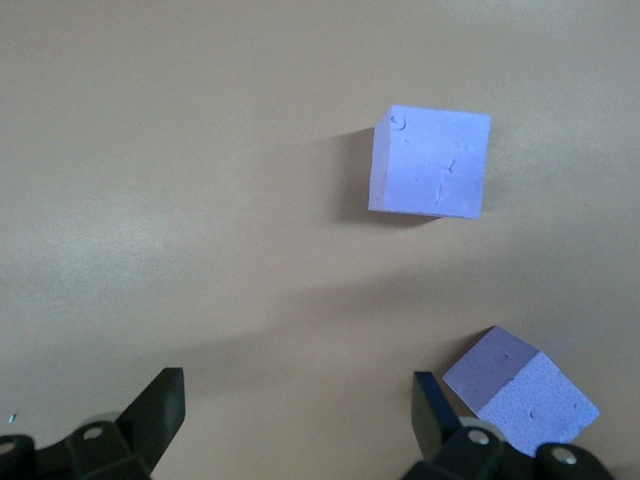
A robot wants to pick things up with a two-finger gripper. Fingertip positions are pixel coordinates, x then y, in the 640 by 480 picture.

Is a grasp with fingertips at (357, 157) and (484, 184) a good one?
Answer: Yes

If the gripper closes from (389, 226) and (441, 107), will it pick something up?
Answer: Yes

